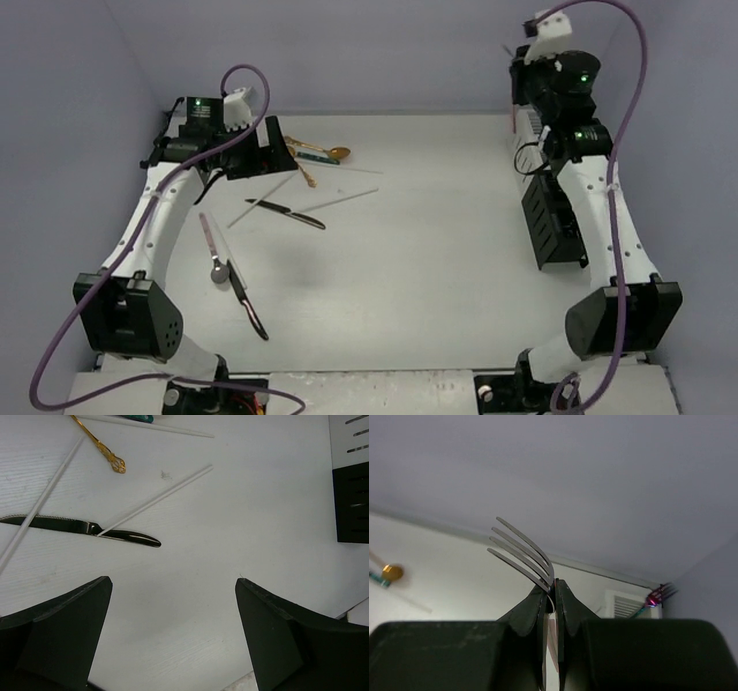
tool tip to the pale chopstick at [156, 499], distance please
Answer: approx. 24.3 centimeters
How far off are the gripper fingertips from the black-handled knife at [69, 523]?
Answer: approx. 22.8 centimeters
